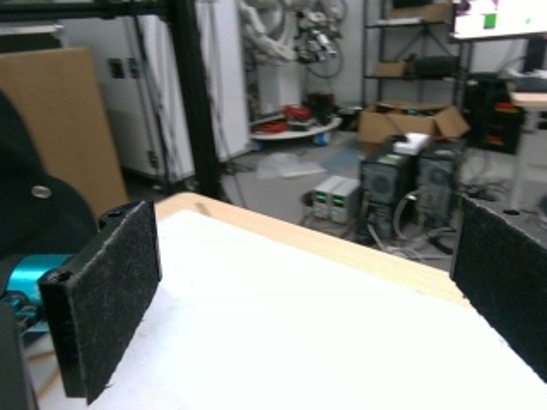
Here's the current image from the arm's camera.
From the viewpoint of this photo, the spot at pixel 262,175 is 257 centimeters away.
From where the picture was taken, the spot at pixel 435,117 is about 235 centimeters away.
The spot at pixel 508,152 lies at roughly 253 centimeters from the camera.
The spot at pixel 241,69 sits 249 centimeters from the camera.
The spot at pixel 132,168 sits 241 centimeters from the camera.
